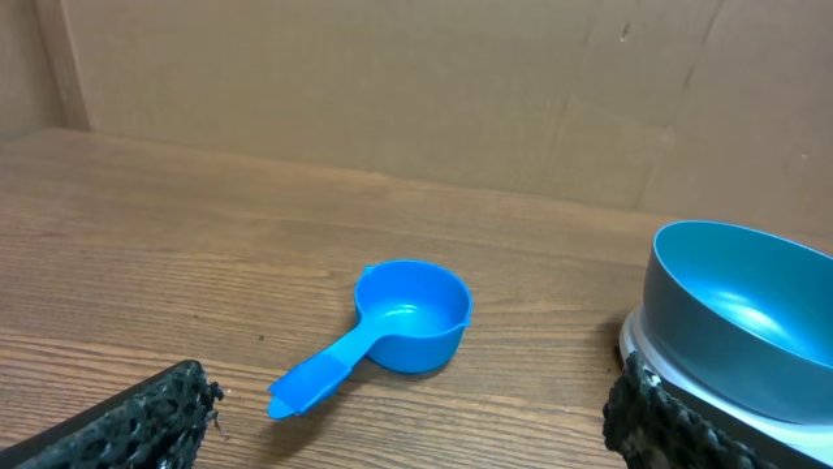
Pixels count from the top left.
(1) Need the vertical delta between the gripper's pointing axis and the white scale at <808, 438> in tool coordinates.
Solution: down 15.3 centimetres
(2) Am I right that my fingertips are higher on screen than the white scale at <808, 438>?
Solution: yes
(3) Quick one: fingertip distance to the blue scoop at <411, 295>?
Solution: 25.5 centimetres
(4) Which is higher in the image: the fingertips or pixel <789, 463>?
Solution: the fingertips
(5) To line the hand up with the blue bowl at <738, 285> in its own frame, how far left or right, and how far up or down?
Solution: right 27.2 centimetres, down 12.3 centimetres
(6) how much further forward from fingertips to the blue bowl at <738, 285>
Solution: 23.0 centimetres
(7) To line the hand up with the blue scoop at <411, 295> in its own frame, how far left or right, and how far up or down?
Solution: left 0.5 centimetres, down 12.6 centimetres
